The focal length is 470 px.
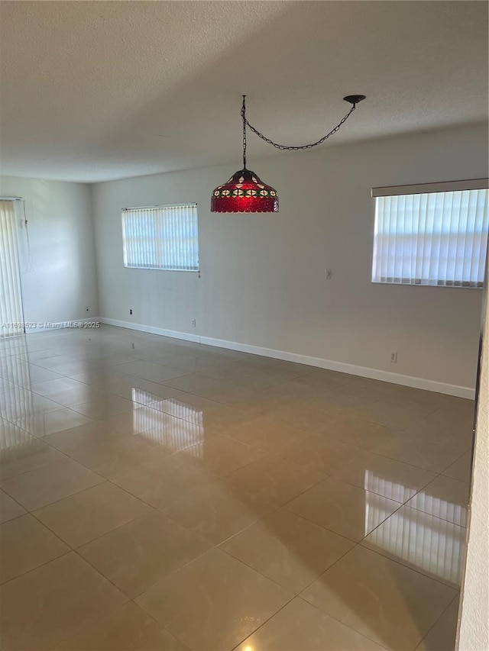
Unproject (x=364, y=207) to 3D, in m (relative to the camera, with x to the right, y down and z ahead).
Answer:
(1.31, -1.28, 5.09)

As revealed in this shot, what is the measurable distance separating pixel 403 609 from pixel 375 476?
1.16 meters

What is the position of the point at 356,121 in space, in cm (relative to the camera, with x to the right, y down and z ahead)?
(96, -176, 403)

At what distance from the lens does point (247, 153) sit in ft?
18.1

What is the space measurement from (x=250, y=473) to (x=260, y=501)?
0.34 metres

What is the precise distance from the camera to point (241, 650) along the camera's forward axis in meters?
1.84

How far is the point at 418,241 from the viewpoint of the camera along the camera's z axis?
475cm

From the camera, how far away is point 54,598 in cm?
210

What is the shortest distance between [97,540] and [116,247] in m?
6.73

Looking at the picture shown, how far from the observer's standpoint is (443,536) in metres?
2.54

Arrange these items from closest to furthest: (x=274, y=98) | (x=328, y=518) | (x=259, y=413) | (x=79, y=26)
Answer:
(x=79, y=26) → (x=328, y=518) → (x=274, y=98) → (x=259, y=413)

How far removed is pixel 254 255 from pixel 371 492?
3.91 metres

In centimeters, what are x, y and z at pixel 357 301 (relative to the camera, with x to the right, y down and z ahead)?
(129, -27, 530)

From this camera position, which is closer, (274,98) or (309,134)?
(274,98)

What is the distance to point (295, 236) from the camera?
5762 millimetres

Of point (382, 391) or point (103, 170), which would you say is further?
point (103, 170)

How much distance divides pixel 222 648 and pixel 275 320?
4535mm

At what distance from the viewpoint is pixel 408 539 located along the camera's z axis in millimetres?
2525

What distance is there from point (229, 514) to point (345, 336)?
10.4 ft

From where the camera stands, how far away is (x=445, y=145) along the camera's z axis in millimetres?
4426

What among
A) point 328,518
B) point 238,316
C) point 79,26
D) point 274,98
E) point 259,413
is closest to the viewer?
point 79,26

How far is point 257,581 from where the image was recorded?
219 cm

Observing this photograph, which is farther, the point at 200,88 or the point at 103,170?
the point at 103,170
